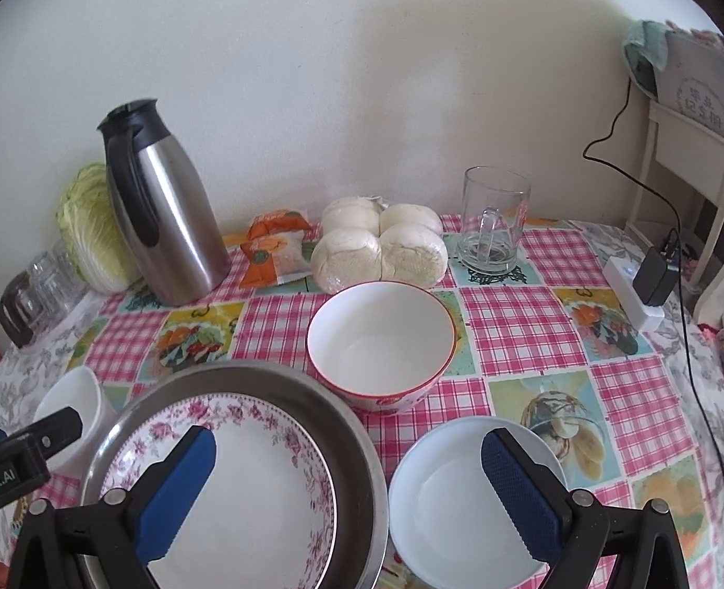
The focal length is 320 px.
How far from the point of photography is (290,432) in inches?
7.66

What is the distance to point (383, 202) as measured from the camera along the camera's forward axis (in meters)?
0.396

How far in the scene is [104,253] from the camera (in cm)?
35.4

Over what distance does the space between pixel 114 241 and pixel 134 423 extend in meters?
0.300

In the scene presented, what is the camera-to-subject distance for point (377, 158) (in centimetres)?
48.4

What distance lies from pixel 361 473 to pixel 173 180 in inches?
14.03

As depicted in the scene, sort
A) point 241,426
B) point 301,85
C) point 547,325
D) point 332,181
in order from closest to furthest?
point 241,426 < point 547,325 < point 301,85 < point 332,181

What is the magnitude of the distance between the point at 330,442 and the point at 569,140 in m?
0.593

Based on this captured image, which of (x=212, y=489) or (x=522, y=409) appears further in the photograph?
(x=522, y=409)

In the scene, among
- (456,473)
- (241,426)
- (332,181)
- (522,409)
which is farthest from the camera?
(332,181)

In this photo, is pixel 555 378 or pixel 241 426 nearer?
pixel 241 426

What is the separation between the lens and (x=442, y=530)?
0.519 feet

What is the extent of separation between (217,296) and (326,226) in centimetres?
17.1

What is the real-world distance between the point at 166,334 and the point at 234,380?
18.4cm

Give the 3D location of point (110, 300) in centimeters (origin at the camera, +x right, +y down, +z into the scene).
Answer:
(-42.1, -0.4, 42.0)

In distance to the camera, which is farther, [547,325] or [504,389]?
[547,325]

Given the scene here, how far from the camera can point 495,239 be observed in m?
0.342

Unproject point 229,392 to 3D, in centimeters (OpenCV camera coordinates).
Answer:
(-10.1, 7.3, 22.2)

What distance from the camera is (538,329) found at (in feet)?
1.001

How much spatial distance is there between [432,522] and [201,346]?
0.954 feet

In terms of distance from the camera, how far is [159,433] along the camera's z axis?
0.650ft

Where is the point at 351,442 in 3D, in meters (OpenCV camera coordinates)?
(-0.006, 0.089, 0.180)

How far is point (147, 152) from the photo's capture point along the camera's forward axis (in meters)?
0.274
